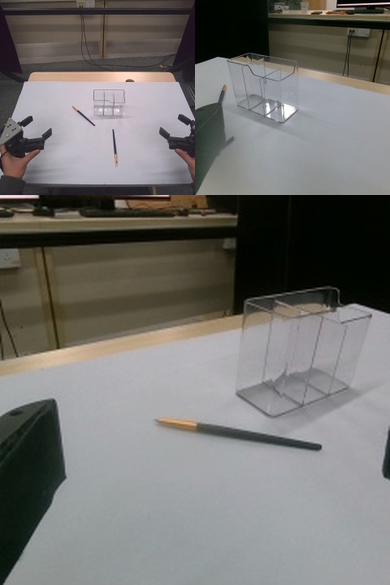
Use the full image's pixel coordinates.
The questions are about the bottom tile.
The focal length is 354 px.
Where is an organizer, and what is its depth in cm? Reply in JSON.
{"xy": [303, 348], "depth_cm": 31.6}
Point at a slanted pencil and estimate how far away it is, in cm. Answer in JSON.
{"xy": [238, 433], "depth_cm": 31.1}
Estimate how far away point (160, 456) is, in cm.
28.7
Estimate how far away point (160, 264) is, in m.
1.693
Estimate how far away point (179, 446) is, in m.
0.299
